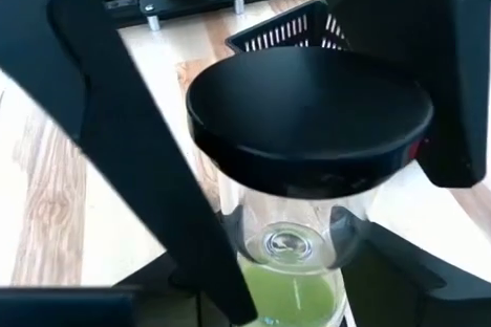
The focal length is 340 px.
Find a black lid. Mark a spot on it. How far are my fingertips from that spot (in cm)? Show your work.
Where the fingertips would meet: pixel (287, 220), depth: about 10.9 cm
Black lid: pixel (311, 116), depth: about 5.7 cm
Ahead = object depth - fingertip depth = 5.7 - 10.9 = -5.2 cm
Right of the fingertips: about -0.1 cm
Down from the fingertips: about -2.6 cm
Distance = sqrt(ahead^2 + right^2 + down^2) = sqrt((-5.2)^2 + (-0.1)^2 + (-2.6)^2) = 5.8 cm
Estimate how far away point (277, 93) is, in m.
0.06
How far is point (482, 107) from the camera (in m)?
0.07
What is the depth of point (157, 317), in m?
0.04
